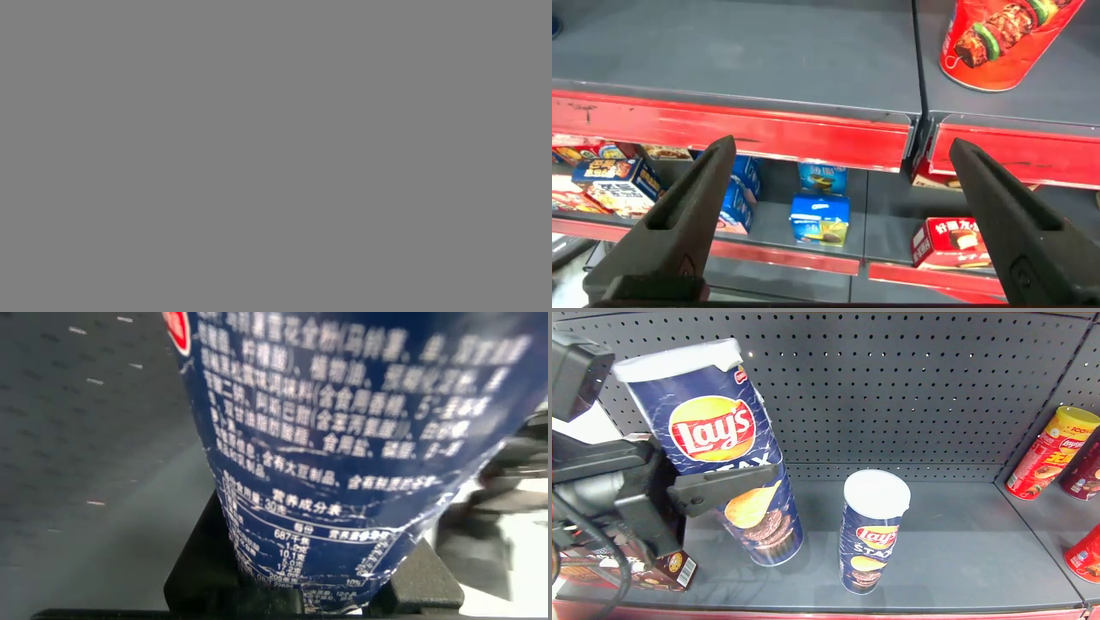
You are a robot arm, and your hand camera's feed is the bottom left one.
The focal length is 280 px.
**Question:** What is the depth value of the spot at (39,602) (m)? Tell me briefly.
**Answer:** 0.273 m or so.

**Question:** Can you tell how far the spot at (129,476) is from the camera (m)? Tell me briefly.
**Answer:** 0.386 m or so.

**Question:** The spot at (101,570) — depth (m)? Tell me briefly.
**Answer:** About 0.308 m.

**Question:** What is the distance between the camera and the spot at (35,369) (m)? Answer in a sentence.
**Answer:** It's 0.235 m away.

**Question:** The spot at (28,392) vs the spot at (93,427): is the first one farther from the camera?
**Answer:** No.

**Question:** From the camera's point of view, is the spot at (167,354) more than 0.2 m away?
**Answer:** Yes.

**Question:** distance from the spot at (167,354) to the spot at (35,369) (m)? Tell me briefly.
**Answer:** About 0.148 m apart.

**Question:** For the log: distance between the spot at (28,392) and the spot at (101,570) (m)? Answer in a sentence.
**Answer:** That's roughly 0.193 m.

